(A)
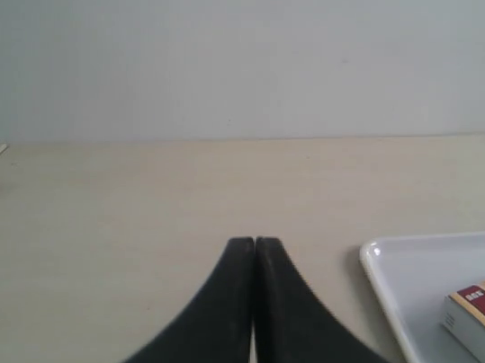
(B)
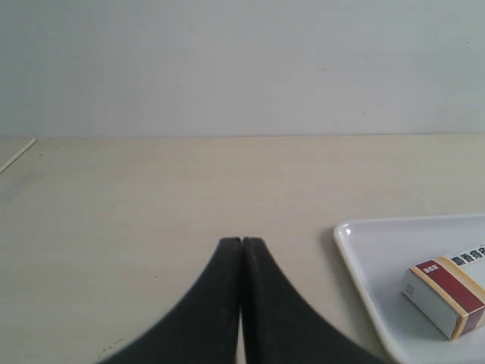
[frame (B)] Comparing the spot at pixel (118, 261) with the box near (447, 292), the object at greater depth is the spot at pixel (118, 261).
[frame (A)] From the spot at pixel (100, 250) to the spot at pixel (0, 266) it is 9.9 cm.
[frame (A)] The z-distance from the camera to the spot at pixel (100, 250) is 49.4 cm.
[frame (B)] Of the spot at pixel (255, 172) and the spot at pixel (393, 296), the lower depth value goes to the spot at pixel (393, 296).
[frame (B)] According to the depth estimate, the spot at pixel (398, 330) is 33.9 cm from the camera.
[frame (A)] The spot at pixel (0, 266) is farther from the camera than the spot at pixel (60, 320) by 6.8 cm.
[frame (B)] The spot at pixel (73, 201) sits 54.3 cm from the camera.
